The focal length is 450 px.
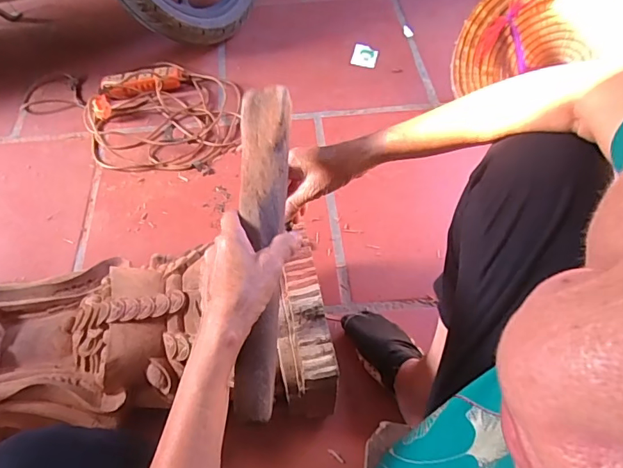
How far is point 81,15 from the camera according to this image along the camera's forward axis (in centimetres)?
129.0

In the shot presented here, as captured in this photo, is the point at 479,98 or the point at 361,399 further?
the point at 361,399

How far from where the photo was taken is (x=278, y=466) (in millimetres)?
654

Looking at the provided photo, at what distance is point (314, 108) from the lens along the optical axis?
3.765 feet

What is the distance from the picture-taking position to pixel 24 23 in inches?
51.58

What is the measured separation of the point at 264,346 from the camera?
0.38 m

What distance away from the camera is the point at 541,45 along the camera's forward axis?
46.44 inches

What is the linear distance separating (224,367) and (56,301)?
444 mm

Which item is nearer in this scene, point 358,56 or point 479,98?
point 479,98

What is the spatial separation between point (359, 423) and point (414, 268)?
0.30 meters

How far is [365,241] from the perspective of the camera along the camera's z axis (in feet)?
2.96

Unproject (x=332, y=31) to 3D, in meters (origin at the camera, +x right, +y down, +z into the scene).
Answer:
(0.053, -0.562, 1.302)

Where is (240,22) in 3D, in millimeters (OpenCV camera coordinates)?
(-200, -583, 1265)

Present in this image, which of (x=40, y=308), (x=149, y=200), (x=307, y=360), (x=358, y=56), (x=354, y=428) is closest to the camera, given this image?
(x=307, y=360)

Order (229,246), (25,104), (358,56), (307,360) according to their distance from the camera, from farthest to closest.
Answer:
1. (358,56)
2. (25,104)
3. (307,360)
4. (229,246)

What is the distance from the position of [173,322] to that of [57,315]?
19.9 centimetres

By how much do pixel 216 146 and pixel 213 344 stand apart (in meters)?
0.77

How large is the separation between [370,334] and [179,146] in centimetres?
60.8

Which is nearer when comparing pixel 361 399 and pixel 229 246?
pixel 229 246

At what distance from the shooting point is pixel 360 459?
2.190ft

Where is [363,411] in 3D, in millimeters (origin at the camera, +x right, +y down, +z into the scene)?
(80, 282, 724)

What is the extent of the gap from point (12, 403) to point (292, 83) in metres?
0.92

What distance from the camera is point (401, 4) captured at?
1.42 metres
